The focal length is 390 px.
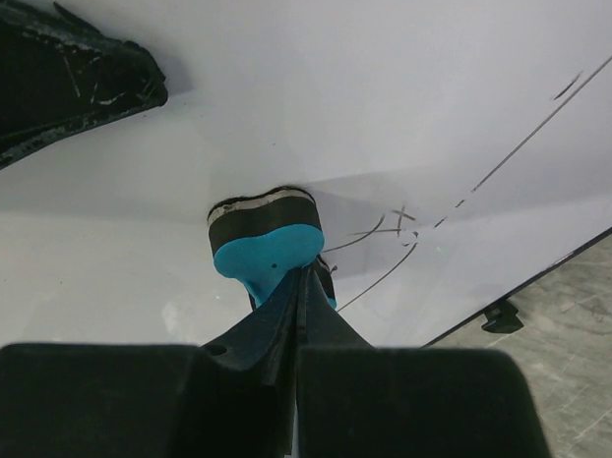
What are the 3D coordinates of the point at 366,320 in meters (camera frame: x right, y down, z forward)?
(0.040, 0.061, 0.257)

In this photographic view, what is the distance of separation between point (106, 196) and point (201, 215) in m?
0.031

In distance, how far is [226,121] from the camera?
11.1 centimetres

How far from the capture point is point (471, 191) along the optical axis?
0.536 ft

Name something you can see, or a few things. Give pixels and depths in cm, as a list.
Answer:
- whiteboard (336, 93): 11.2 cm
- eraser (265, 241): 13.0 cm

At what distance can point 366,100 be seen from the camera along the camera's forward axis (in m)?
0.116

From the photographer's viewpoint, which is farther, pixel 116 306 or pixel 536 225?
pixel 536 225

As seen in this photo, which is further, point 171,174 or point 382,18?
point 171,174

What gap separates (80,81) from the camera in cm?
8.3

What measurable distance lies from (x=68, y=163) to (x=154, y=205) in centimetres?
2.8

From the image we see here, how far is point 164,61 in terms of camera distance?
0.094 meters

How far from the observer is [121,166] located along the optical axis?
11.5 cm

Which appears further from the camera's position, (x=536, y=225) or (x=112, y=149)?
(x=536, y=225)

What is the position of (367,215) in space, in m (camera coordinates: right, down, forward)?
(0.026, -0.006, 0.162)

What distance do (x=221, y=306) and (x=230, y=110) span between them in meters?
0.115

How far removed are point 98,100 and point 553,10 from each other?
120mm

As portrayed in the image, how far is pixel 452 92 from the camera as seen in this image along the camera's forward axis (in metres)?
0.120

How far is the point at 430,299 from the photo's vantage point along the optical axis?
252 millimetres
